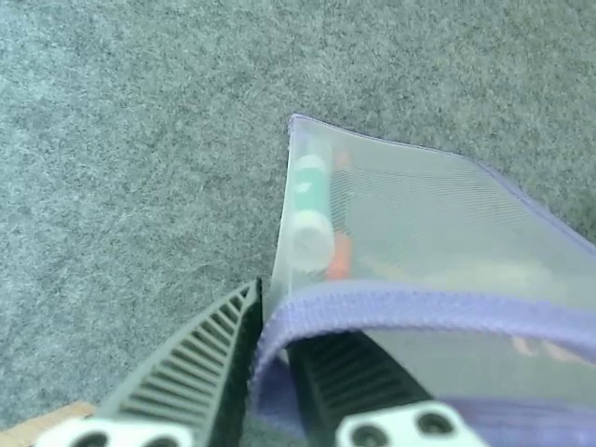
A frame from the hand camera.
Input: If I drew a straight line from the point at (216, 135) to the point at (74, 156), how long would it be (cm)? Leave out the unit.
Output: 8.2
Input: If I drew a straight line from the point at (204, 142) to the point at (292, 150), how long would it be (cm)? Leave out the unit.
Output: 5.7
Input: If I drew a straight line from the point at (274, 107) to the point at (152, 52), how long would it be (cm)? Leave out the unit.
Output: 8.0
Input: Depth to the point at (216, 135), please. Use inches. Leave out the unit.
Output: 10.4
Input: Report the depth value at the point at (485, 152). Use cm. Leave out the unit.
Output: 32.7
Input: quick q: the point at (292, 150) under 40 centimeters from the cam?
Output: Yes
